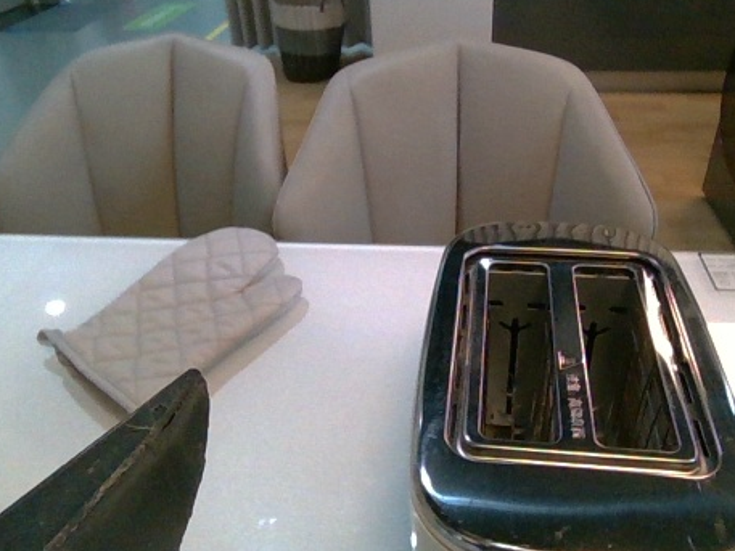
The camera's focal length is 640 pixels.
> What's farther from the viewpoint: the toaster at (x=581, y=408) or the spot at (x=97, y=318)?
The farther one is the spot at (x=97, y=318).
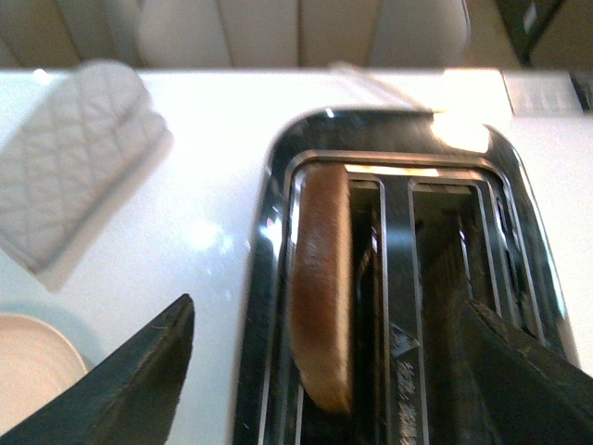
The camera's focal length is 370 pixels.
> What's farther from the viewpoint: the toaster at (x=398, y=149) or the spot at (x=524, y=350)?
The farther one is the toaster at (x=398, y=149).
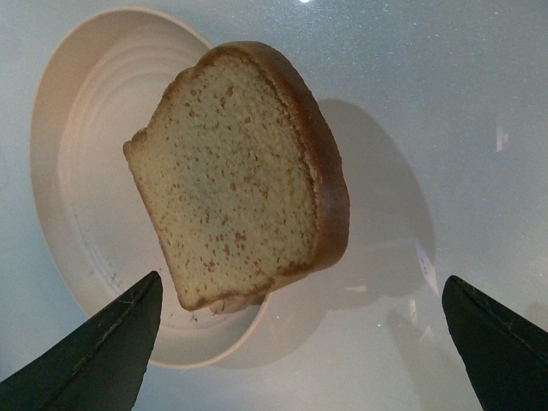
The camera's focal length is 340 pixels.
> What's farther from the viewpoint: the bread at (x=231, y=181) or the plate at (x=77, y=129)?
The farther one is the plate.
